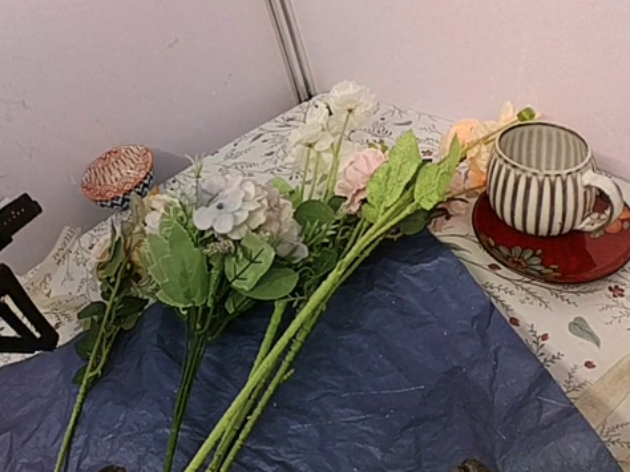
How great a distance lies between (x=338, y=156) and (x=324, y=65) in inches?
13.06

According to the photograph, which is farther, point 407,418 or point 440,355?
point 440,355

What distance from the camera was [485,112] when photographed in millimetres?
532

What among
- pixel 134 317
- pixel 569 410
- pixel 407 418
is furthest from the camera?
pixel 134 317

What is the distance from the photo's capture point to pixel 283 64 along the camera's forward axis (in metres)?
0.775

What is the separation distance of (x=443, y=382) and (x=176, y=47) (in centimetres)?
61.2

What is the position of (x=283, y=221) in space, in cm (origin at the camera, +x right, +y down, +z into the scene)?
(-2.5, -1.2, 37.0)

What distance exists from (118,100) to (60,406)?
1.515 feet

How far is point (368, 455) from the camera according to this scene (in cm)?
27.0

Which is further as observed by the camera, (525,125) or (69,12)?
(69,12)

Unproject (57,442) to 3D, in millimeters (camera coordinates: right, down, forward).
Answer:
(-221, 178, 320)

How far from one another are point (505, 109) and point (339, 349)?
1.050 ft

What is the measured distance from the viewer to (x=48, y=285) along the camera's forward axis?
52.2cm

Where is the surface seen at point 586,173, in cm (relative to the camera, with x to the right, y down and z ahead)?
(21.8, -5.2, 31.8)

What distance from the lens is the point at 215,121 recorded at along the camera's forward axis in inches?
29.11

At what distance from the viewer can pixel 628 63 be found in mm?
345

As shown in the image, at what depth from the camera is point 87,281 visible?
0.506m

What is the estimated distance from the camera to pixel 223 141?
0.764 meters

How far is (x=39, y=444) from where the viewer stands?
31.9cm

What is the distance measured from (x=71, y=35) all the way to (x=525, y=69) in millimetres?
598

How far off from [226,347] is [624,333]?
32.3cm

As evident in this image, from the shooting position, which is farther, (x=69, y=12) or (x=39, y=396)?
(x=69, y=12)

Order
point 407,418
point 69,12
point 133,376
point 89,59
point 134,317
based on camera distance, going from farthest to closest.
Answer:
point 89,59 → point 69,12 → point 134,317 → point 133,376 → point 407,418
